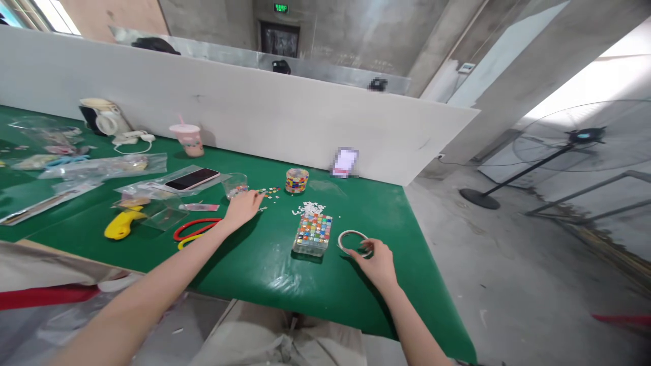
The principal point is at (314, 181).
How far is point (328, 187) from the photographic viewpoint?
63.0 cm

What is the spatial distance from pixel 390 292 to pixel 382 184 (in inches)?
19.46

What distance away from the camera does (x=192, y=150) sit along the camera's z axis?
62.9cm

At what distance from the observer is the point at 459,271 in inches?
47.22

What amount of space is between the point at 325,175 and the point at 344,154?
0.461 feet

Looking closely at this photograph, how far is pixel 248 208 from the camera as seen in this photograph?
375 millimetres

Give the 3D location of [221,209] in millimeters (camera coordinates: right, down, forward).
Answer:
(-267, 107, 463)

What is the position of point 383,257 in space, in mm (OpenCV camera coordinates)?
(151, 221, 350)

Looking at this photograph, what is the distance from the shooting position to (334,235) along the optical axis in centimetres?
44.4

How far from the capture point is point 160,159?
0.593 m

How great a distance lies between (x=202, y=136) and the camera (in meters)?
0.703

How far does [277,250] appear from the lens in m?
0.385

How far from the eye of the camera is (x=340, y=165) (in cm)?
66.4

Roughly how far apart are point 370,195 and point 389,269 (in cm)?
34.0

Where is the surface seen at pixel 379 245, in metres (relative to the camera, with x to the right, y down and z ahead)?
(0.147, 0.192, 0.364)
